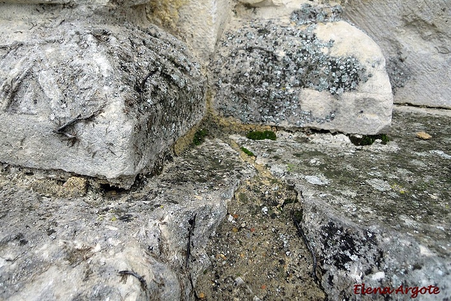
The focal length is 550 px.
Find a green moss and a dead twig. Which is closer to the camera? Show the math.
Green moss: at (368, 139), depth ≈ 76.2 cm
Dead twig: at (189, 238), depth ≈ 60.7 cm
Compare the depths: 60.7 < 76.2
Closer to the camera: dead twig
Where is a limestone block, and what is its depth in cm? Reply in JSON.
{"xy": [301, 72], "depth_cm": 77.3}
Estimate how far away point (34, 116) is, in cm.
63.3
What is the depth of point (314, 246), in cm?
61.2
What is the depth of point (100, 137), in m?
0.61
